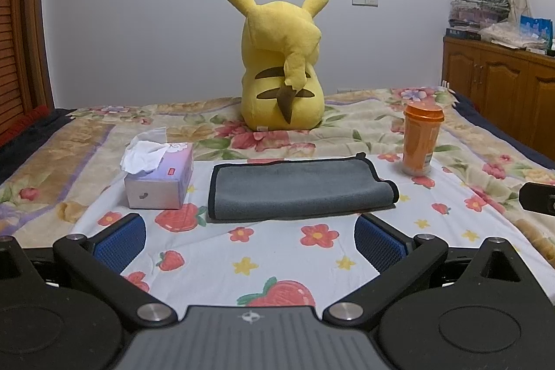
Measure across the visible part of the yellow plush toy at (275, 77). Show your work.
True span ~ 35.3 cm
Opposite edges: (275, 129), (276, 1)
Span in pixels = sqrt((276 - 275)**2 + (129 - 1)**2) = 128 px
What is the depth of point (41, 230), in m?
0.434
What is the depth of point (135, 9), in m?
1.672
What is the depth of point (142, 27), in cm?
171.5
